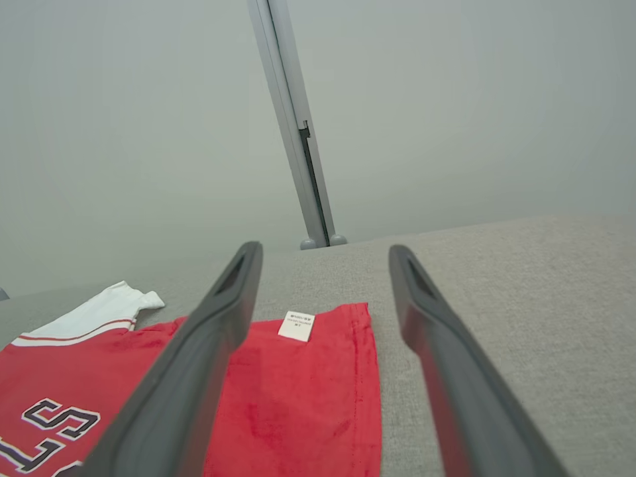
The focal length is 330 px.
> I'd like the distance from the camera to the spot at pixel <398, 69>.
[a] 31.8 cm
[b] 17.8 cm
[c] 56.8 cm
[c] 56.8 cm
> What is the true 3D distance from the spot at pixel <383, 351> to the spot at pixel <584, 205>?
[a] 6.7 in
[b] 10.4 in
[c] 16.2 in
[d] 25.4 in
[d] 25.4 in
